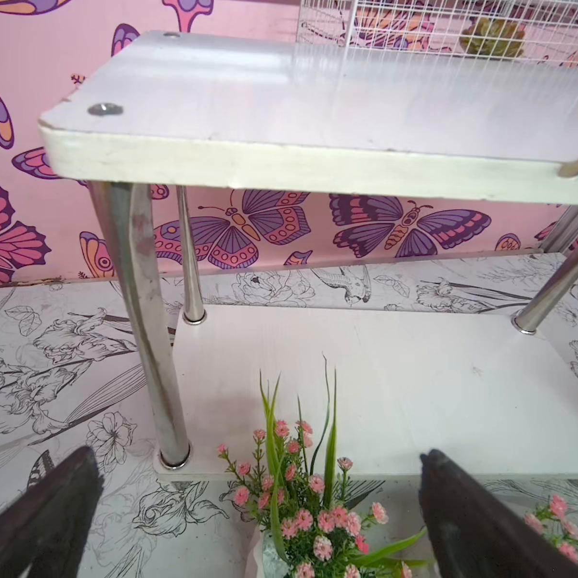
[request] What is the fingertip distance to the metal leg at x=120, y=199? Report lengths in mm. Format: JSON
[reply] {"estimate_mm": 102}
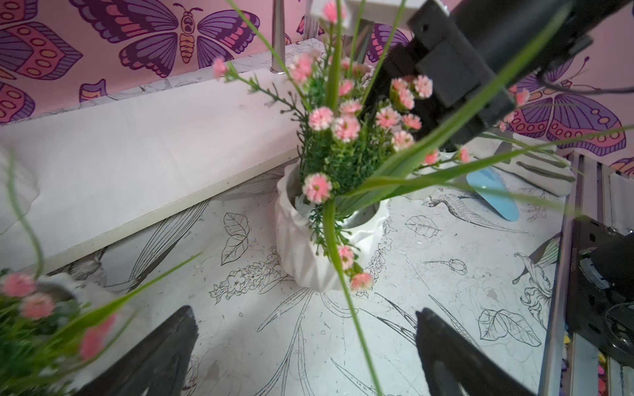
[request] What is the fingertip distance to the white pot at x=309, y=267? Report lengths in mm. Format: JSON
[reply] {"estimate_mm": 92}
